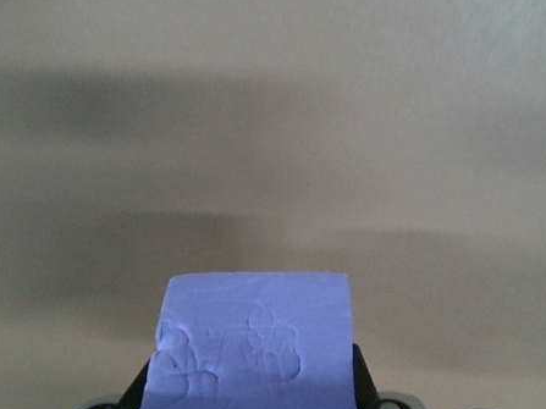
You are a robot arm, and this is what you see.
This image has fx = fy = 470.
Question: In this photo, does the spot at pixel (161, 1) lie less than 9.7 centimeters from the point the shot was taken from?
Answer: no

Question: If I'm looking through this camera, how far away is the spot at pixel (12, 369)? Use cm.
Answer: From the lens, the spot at pixel (12, 369) is about 30.5 centimeters away.

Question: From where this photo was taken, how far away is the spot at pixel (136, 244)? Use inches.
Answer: The camera is separated from the spot at pixel (136, 244) by 10.4 inches.

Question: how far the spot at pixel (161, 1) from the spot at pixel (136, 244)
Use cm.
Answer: The distance of the spot at pixel (161, 1) from the spot at pixel (136, 244) is about 12.7 centimeters.

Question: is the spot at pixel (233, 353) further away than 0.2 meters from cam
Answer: no

